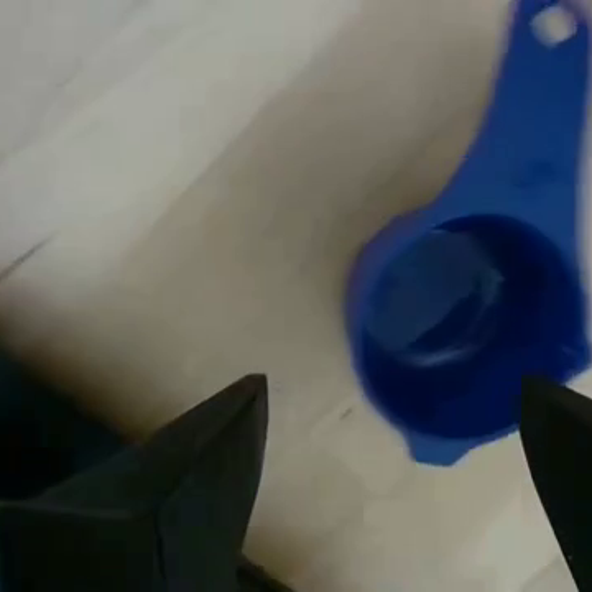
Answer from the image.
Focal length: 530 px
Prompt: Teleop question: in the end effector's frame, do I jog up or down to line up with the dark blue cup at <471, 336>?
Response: Down

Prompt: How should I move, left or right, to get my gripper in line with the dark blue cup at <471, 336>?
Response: Right

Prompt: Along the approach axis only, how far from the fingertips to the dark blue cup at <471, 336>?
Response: 3.2 inches

